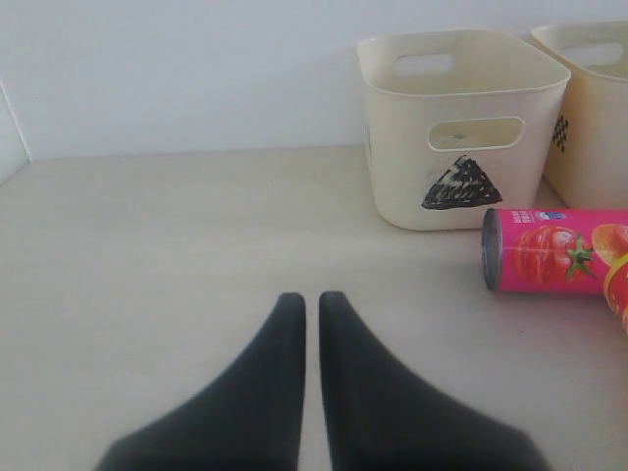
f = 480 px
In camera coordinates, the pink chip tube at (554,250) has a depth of 36 cm.
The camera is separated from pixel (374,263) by 45 cm.
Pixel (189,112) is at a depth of 68 cm.
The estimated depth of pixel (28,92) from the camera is 68 cm.
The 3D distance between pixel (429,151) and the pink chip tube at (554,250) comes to 13 cm.
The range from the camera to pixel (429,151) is 43 cm.
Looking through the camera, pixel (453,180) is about 45 cm away.
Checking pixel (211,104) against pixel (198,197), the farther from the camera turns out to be pixel (211,104).
